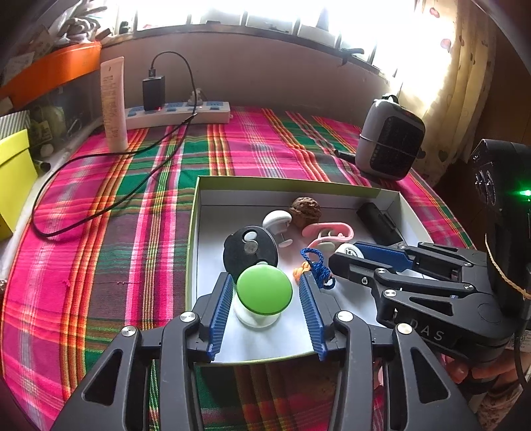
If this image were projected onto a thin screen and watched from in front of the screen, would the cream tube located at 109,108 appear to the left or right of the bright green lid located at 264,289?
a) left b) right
a
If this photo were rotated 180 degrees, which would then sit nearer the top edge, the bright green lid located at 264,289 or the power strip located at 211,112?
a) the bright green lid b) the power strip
a
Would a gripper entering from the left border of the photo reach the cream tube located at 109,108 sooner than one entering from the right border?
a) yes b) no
a
